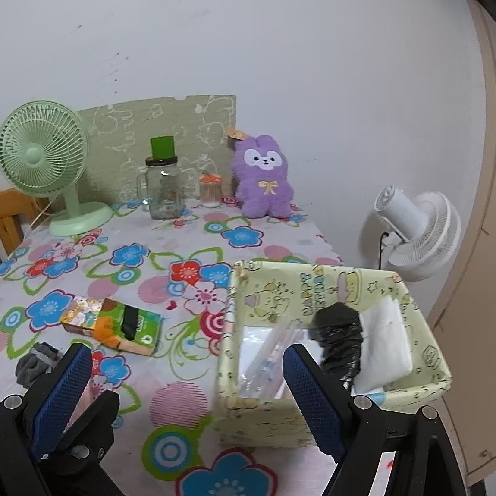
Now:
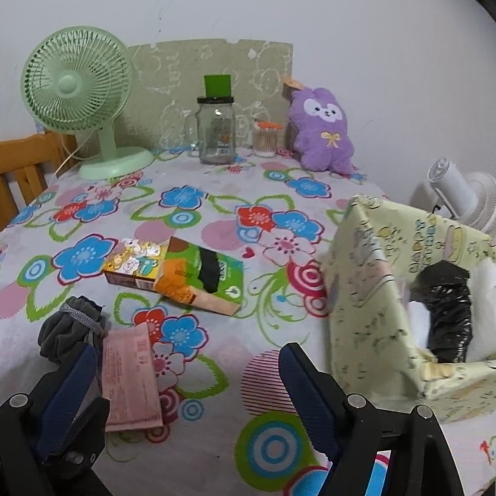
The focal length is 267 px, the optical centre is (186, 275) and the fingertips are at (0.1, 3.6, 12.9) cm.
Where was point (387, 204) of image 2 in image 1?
[268, 264]
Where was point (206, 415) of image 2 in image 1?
[125, 425]
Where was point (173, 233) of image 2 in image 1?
[115, 291]
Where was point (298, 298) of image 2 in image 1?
[205, 341]
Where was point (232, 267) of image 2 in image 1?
[148, 320]
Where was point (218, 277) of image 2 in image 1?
[136, 328]
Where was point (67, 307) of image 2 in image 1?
[33, 350]
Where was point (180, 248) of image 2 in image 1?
[110, 308]
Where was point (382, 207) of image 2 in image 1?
[263, 268]
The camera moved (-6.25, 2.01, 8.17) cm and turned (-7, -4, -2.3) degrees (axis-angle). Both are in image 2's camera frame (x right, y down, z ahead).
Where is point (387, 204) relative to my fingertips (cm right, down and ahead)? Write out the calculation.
Match in image 1: (268, 264)
Lens distortion: too large to triangulate
Depth by eye ≈ 16.3 cm
Right of the camera ≈ 16.1 cm
Down from the camera ≈ -5.7 cm
Offset = (right, down, depth) - fingertips = (16.1, -5.7, 16.3) - (0.1, 3.6, 12.9) = (16.0, -9.3, 3.4) cm
Between the fingers? no
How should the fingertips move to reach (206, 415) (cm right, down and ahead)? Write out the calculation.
Match in image 1: (125, 425)
Lens distortion: too large to triangulate
Depth by eye ≈ 16.2 cm
Right of the camera ≈ 1.3 cm
Down from the camera ≈ 9.5 cm
Offset = (right, down, depth) - fingertips = (1.3, 9.5, 16.2) - (0.1, 3.6, 12.9) = (1.2, 5.9, 3.3) cm
Between the fingers? no
